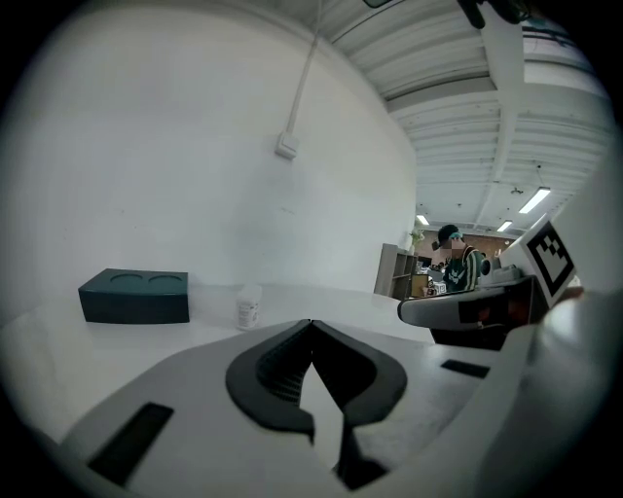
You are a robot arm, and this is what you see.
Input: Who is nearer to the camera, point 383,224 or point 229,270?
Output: point 229,270
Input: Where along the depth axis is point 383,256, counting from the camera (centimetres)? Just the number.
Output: 115.3
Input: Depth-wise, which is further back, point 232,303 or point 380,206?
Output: point 380,206
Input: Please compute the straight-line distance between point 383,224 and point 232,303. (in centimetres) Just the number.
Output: 117.0
